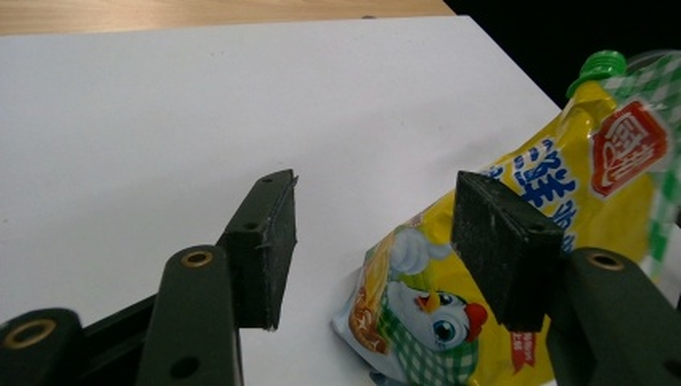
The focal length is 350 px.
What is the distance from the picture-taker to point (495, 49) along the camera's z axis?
1.909 feet

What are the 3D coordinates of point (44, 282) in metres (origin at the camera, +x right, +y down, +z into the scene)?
(-0.148, 0.045, 0.174)

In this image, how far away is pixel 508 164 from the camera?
16.7 cm

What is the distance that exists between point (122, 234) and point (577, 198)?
23.2 cm

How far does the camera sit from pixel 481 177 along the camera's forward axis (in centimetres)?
9.8

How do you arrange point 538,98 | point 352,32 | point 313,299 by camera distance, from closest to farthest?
point 313,299
point 352,32
point 538,98

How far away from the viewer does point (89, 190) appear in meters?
0.206

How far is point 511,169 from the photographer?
0.532 ft

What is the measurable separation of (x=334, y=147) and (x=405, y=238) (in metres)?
0.141

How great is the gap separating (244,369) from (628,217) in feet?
0.629

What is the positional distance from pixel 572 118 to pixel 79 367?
0.597 ft

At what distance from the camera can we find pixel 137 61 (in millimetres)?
273

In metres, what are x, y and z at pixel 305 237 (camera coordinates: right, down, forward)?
(-0.024, 0.032, 0.251)

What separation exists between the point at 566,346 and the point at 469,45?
22.47 inches

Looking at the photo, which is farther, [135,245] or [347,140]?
[347,140]

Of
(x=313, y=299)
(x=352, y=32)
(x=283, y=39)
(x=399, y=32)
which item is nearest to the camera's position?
(x=313, y=299)

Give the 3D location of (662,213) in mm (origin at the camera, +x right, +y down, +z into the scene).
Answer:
(116, 7, 123)

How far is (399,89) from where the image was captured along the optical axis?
0.404 m

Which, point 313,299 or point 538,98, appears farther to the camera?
point 538,98

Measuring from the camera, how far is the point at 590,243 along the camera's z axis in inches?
5.39

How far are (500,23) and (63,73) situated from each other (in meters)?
0.761

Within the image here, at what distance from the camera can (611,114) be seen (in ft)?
0.447

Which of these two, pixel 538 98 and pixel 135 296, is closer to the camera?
pixel 135 296
